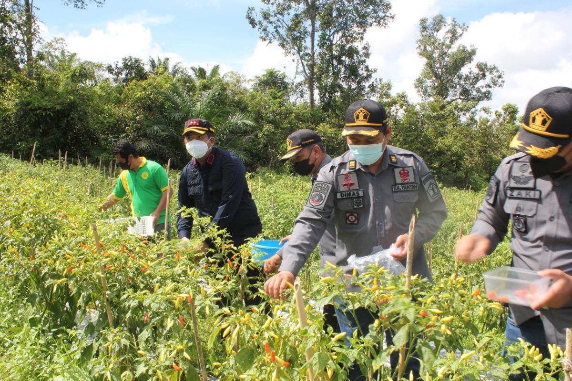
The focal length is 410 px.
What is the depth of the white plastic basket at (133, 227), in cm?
364.1
